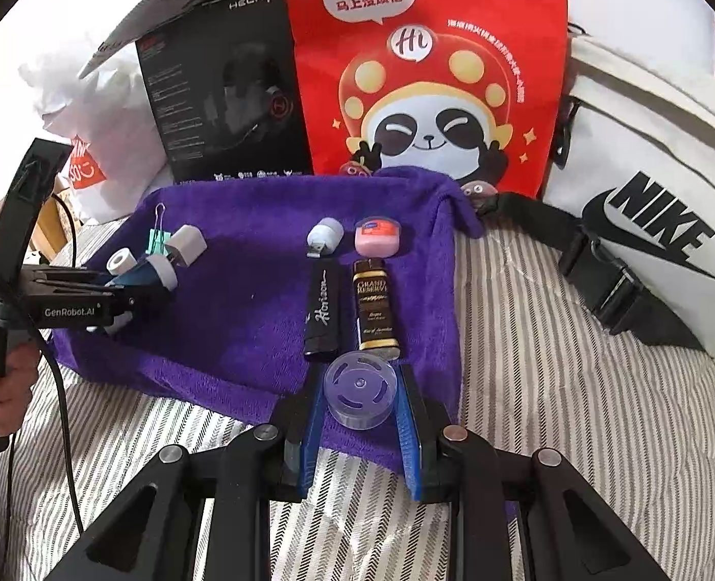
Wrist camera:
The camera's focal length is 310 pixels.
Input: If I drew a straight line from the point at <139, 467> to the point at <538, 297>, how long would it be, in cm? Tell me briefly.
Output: Somewhere around 29.7 centimeters.
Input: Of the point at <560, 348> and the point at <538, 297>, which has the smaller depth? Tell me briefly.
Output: Pretty sure it's the point at <560, 348>.
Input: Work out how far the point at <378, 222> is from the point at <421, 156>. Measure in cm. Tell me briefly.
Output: About 8.0 centimeters.
